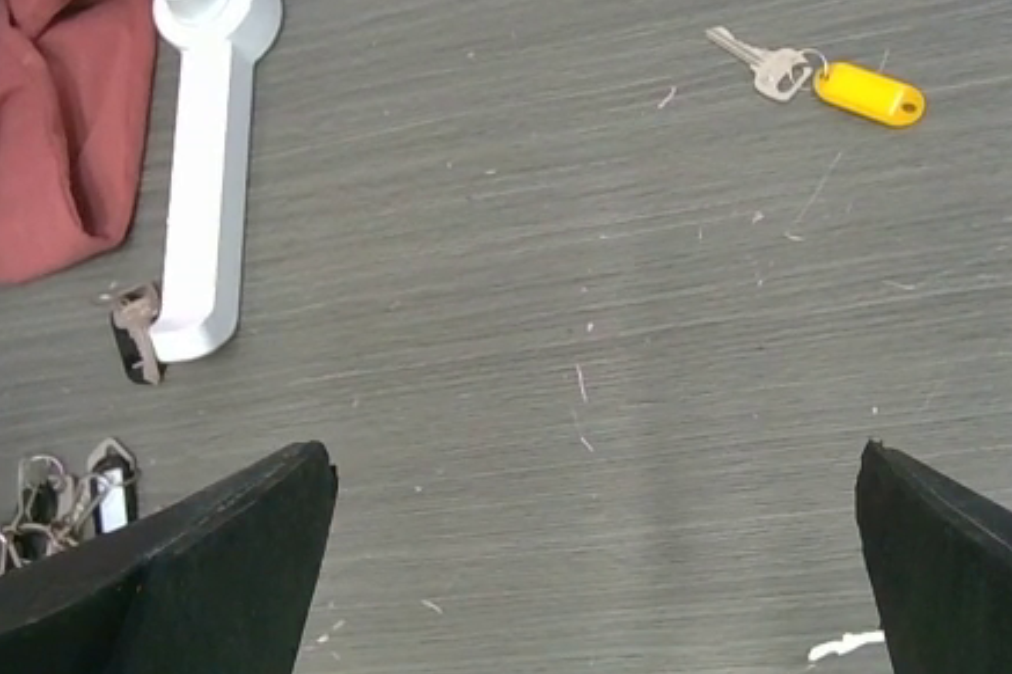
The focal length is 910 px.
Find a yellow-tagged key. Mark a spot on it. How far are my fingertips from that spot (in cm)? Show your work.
Where the fingertips would meet: pixel (590, 467), depth ≈ 14.9 cm
Yellow-tagged key: pixel (851, 86), depth ≈ 39.3 cm
Forward = object depth - fingertip depth = 39.3 - 14.9 = 24.4 cm
Right of the fingertips ≈ 10.9 cm
Down from the fingertips ≈ -13.5 cm
Straight-line distance = √(forward² + right² + down²) = √(24.4² + 10.9² + (-13.5)²) = 29.9 cm
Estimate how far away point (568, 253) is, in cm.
41.0
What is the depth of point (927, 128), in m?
0.388
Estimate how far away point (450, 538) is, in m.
0.392
